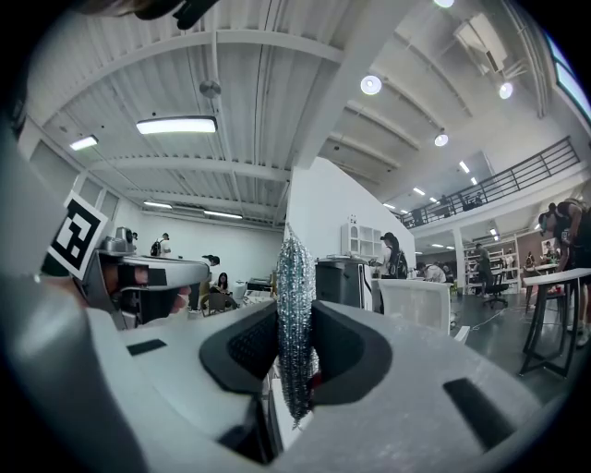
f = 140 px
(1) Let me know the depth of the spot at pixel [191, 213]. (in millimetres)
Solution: Around 4073 millimetres
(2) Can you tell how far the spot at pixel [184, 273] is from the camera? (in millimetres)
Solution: Around 120 millimetres
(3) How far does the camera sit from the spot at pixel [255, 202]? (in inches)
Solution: Around 154.8 inches
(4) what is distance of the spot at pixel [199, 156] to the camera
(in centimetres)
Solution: Around 208.0 centimetres
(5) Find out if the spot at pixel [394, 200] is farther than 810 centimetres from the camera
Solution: No
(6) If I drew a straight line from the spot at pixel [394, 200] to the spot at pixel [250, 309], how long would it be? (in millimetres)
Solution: Around 7693 millimetres
